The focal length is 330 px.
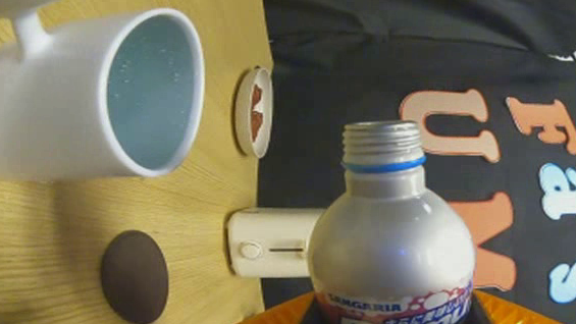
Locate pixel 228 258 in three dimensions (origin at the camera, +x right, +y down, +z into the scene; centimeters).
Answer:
(-10.8, 18.1, 54.2)

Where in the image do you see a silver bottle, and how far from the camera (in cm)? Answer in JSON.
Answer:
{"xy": [389, 257], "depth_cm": 9.6}

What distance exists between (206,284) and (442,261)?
402 mm

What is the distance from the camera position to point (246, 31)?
21.16 inches

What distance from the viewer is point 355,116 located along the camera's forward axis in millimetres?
889

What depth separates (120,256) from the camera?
226mm

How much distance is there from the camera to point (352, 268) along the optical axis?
0.10 meters

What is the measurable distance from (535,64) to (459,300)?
1.22 m

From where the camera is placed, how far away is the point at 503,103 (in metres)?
0.88

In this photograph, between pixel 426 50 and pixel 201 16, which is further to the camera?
pixel 426 50

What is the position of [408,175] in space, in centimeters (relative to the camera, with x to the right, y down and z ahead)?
(3.8, 0.5, 10.2)

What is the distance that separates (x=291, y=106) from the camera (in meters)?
0.90

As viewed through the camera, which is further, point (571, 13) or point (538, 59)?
point (538, 59)

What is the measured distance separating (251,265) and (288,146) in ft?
1.48

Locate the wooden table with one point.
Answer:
[32,246]

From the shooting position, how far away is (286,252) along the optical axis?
1.624ft

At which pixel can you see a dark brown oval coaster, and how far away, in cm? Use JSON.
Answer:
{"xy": [135, 277], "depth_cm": 24.1}

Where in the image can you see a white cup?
[74, 98]

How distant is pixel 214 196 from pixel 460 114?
0.76 meters

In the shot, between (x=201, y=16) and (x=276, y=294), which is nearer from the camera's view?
(x=201, y=16)

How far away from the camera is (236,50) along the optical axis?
503 mm
